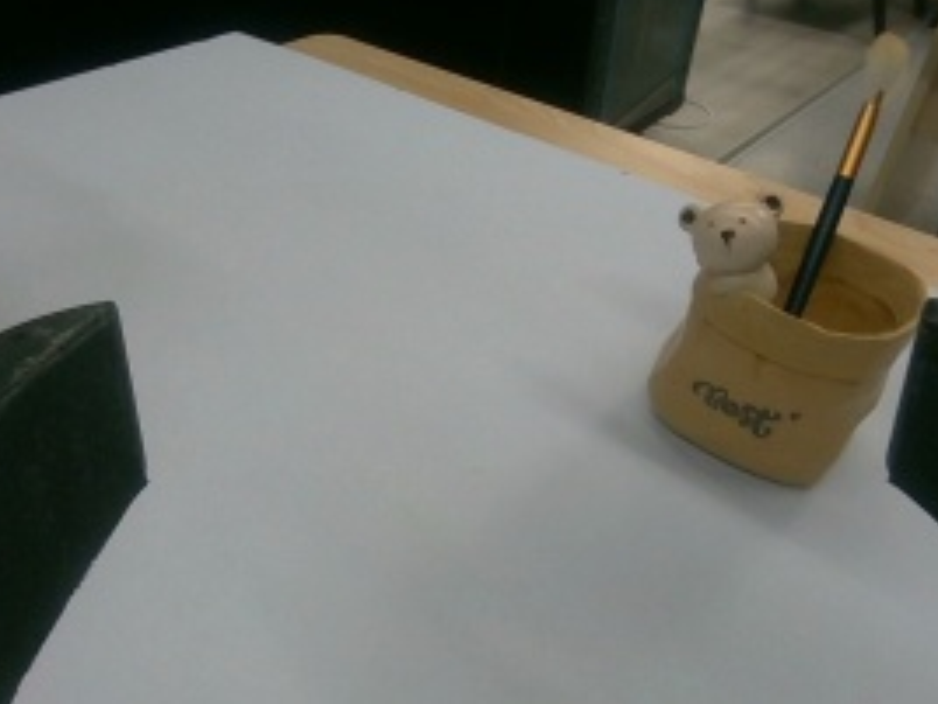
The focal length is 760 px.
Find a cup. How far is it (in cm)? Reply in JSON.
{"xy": [768, 376], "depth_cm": 26.8}
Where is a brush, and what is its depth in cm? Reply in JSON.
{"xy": [887, 57], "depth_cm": 28.2}
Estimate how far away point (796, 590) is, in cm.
25.9
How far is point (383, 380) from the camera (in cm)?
33.6
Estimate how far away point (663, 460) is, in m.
0.304
